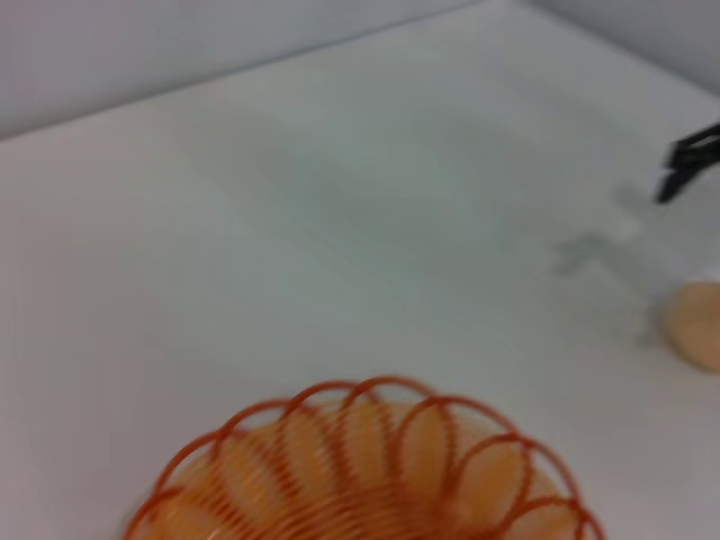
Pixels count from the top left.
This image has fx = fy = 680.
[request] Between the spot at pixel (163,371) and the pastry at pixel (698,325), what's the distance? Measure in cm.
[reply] 32.9 cm
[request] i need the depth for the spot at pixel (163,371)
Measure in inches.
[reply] 13.0 in
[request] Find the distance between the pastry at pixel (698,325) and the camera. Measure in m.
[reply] 0.440 m
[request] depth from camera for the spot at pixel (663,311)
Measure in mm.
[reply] 482 mm
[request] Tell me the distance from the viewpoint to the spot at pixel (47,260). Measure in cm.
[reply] 36.4 cm
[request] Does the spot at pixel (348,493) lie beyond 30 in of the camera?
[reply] no
